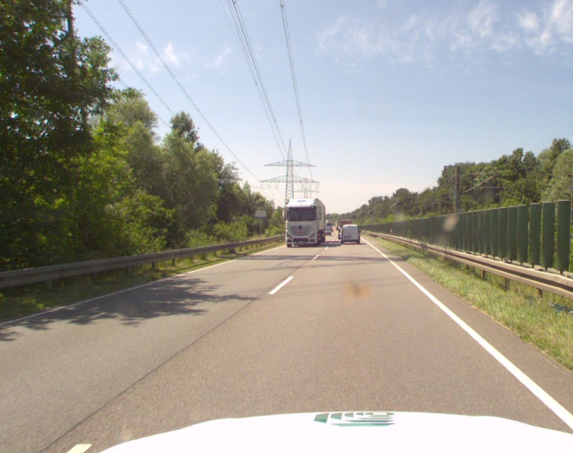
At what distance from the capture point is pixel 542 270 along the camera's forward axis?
887 centimetres

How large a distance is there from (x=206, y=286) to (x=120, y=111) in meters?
5.81

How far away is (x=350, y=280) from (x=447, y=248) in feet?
14.6

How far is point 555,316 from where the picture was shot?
7.08m

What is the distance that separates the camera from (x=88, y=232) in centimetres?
1859

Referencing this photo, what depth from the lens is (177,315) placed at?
898 cm

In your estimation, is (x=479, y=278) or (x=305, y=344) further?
(x=479, y=278)

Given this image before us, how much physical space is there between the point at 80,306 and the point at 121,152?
11765mm

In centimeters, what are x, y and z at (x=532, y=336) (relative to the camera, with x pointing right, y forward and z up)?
(328, 620, -145)

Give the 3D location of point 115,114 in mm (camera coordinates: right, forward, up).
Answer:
(-5807, 18048, 3844)

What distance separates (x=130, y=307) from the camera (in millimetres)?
10273

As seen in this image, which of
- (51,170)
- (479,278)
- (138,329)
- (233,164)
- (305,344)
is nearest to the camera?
(305,344)

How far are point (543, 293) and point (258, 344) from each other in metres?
5.69

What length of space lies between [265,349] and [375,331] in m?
1.81

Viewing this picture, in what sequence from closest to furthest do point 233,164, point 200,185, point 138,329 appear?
point 138,329 → point 200,185 → point 233,164

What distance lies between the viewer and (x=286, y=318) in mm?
8382

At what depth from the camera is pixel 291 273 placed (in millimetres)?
16841

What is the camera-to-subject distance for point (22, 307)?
10.3 meters

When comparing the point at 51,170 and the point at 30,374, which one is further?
the point at 51,170

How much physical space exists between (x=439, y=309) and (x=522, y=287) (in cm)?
249

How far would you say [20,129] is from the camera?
49.0 ft

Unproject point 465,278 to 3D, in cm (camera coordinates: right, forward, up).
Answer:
(491, 1295, -142)

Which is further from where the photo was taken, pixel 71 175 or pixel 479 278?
pixel 71 175
